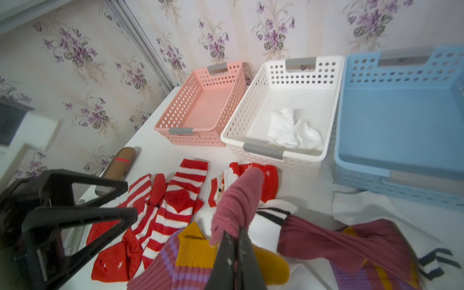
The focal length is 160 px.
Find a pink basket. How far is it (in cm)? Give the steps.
Location: (192, 122)
Opposite edges: (186, 145), (216, 64)
Size in the image = sqrt((216 - 186)^2 + (145 - 64)^2) = 86 px
Real size: about 30.0 cm
Distance from the camera = focal length * real size / size in the image = 160 * 30.0 / 86 = 55.8 cm
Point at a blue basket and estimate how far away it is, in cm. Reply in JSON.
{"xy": [400, 130], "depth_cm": 32.6}
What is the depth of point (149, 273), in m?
0.29
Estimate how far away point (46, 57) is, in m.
0.47
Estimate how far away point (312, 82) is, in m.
0.46
